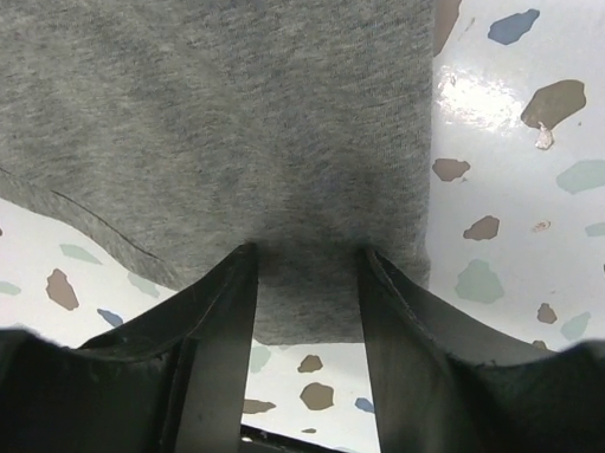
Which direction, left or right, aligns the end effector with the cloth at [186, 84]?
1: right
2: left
2
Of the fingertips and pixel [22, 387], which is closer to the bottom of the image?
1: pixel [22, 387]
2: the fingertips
1
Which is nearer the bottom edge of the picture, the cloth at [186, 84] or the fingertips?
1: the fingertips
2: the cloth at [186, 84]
1
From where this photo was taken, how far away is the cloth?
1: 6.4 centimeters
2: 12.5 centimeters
2
